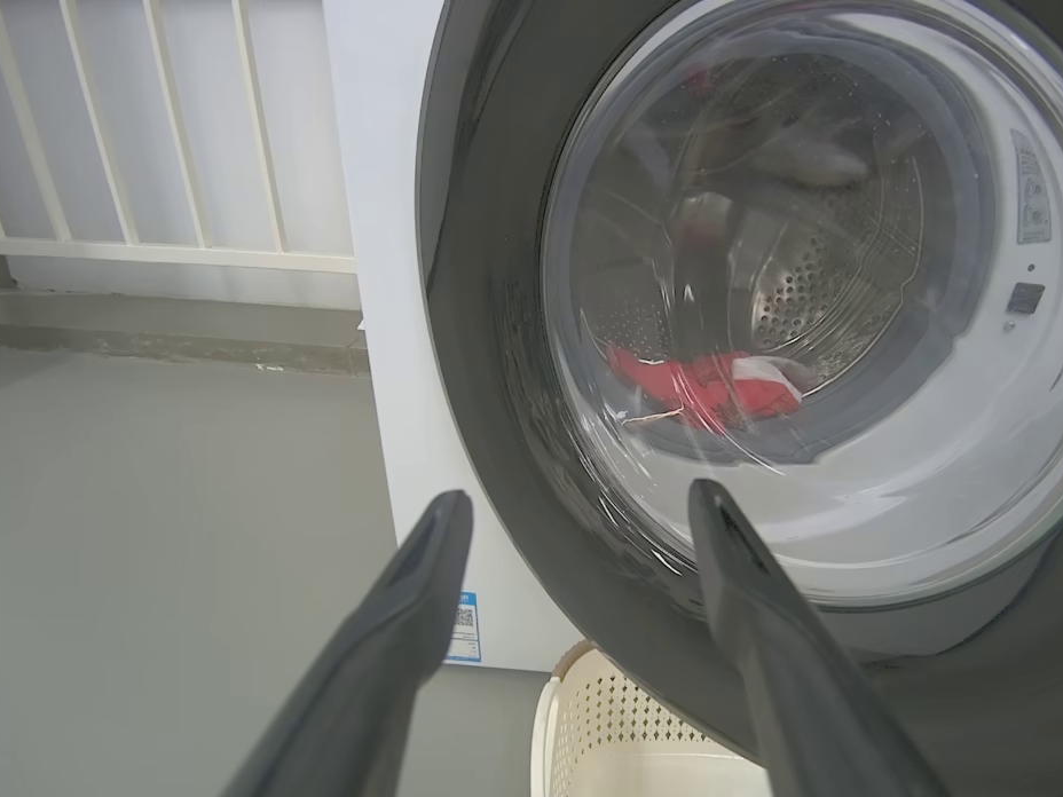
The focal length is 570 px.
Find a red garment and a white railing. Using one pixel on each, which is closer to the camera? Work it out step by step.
Red garment: at (685, 387), depth ~ 47.4 cm
White railing: at (227, 259), depth ~ 102.1 cm
Compare the depths: 47.4 < 102.1
Closer: red garment
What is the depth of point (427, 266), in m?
0.350
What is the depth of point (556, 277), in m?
0.395
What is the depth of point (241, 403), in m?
0.972
